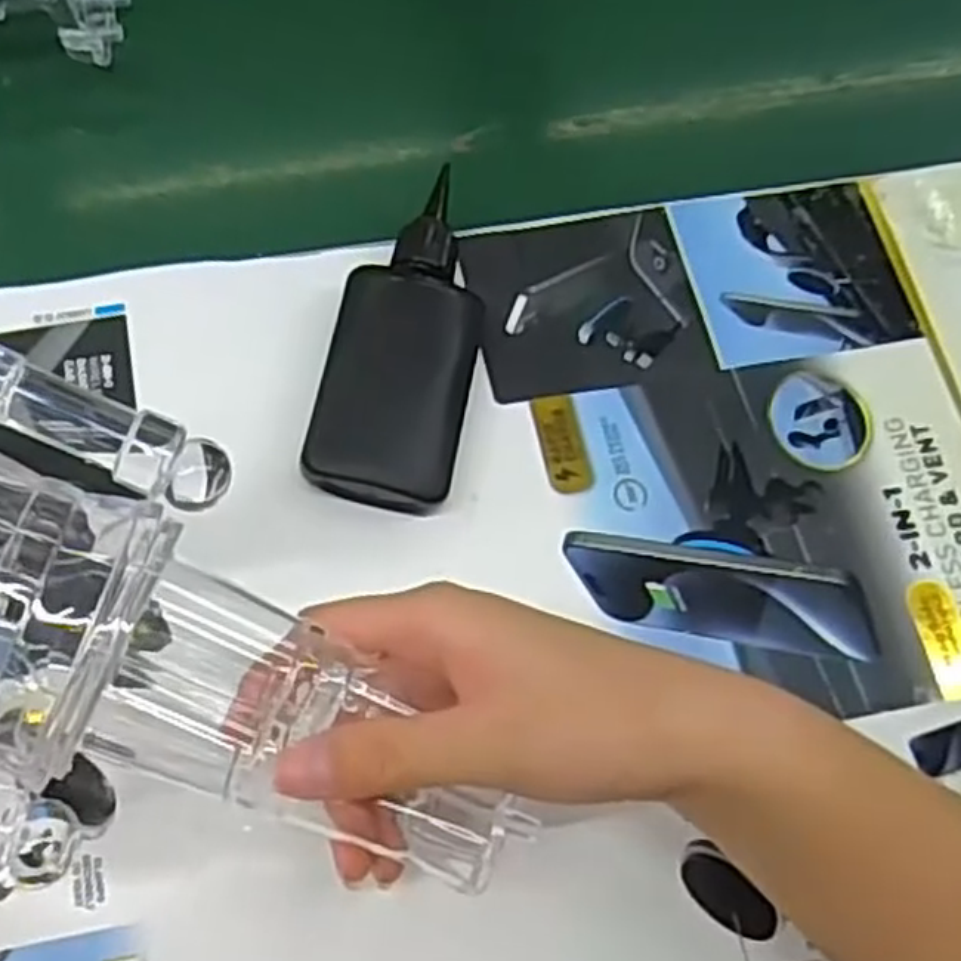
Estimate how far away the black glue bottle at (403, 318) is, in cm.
40.0
